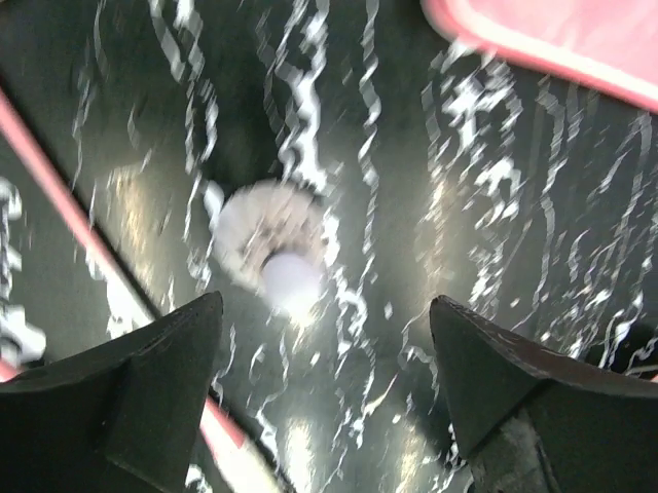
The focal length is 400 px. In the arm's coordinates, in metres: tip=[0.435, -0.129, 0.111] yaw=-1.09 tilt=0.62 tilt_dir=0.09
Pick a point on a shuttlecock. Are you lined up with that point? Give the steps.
Shuttlecock: pixel (265, 230)
Going straight down, the gripper lands at: (312, 281)
Gap right in the picture ~ -0.010 m
Gap up in the picture ~ 0.004 m
Picture right, in the arm's axes = (cos(yaw), sin(yaw)) = (cos(-1.09), sin(-1.09)) = (0.462, -0.887)
Picture up, in the arm's axes = (-sin(yaw), cos(yaw)) = (0.887, 0.462)
Move = gap right * picture right + gap up * picture up = -0.010 * (0.462, -0.887) + 0.004 * (0.887, 0.462) = (-0.001, 0.011) m
New position = tip + move = (0.435, -0.129) + (-0.001, 0.011) = (0.434, -0.118) m
Length of the move = sqrt((-0.001)**2 + 0.011**2) = 0.011 m
Lined up (within 0.02 m)? 0.011 < 0.02, so yes
